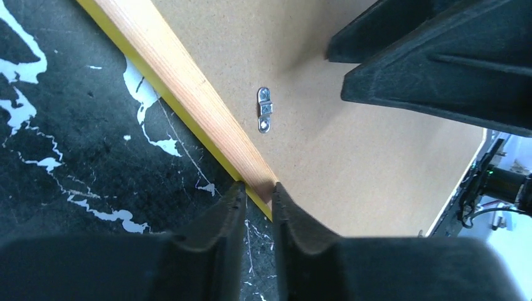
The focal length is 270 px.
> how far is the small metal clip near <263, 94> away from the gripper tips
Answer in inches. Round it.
Approx. 2 in
